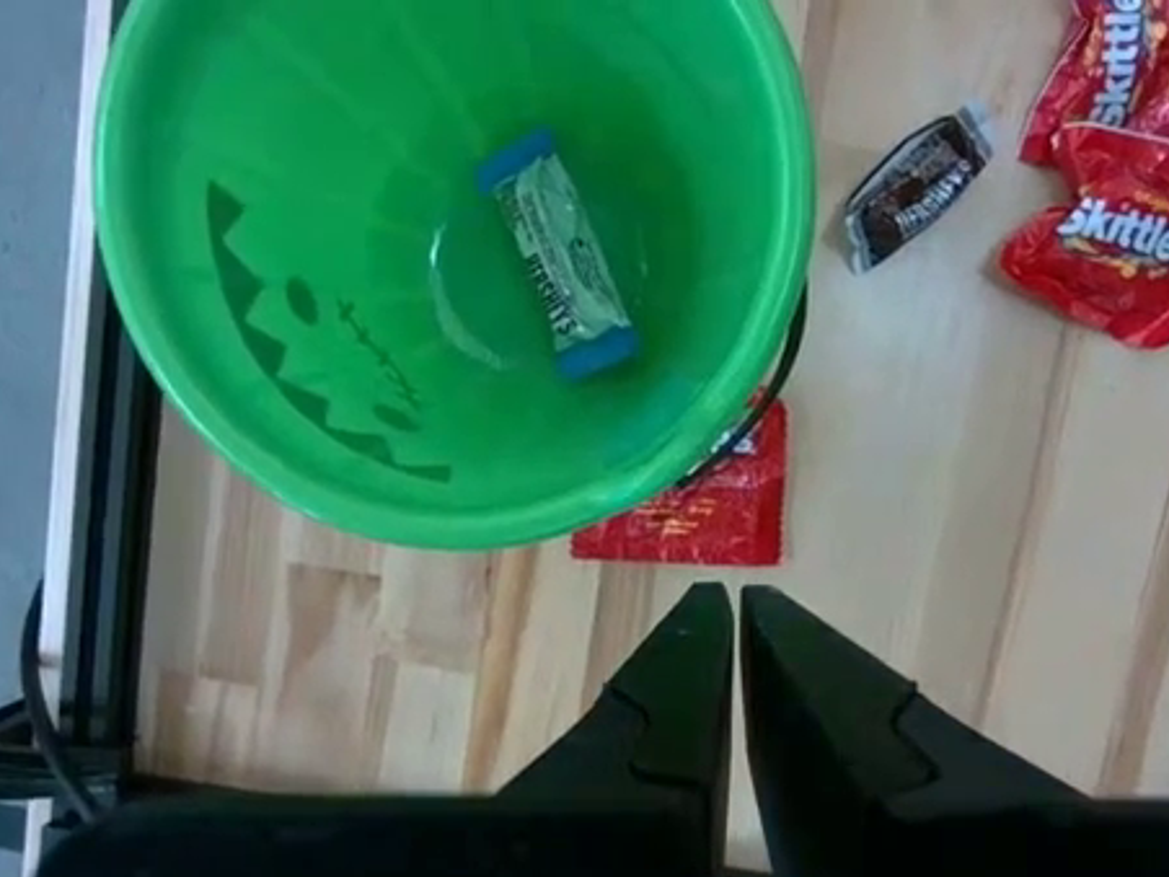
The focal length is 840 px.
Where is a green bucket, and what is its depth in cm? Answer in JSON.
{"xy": [334, 314], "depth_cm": 27.5}
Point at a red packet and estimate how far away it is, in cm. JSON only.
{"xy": [1128, 81], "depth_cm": 30.1}
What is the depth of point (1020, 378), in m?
0.33
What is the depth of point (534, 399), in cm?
31.2
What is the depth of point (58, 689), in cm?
33.7
